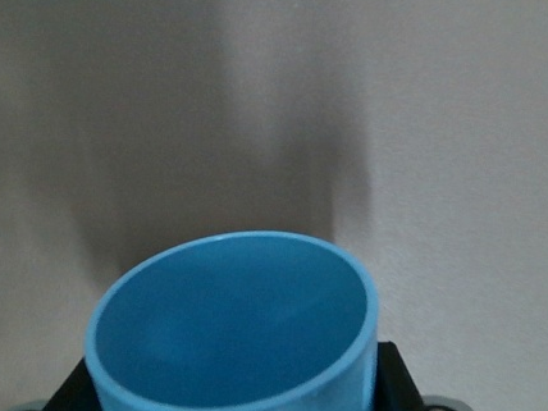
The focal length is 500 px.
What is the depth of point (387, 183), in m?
0.18
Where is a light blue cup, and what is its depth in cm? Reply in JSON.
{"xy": [231, 348], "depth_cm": 17.4}
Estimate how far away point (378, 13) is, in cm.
17.4
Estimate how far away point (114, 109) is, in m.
0.18
